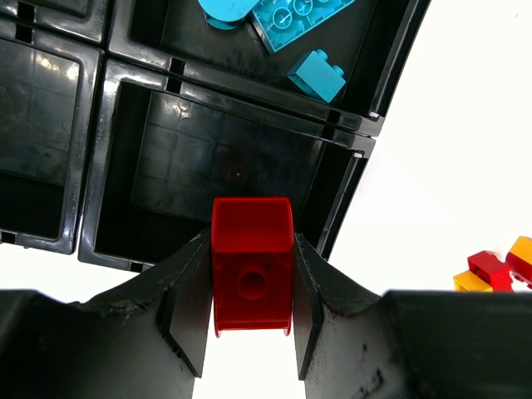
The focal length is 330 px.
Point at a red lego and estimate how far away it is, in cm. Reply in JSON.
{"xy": [252, 244], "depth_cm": 13.2}
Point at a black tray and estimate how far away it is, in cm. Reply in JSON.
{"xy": [48, 71], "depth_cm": 22.7}
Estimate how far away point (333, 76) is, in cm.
22.2
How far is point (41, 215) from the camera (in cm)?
21.1
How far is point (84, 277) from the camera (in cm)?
28.6
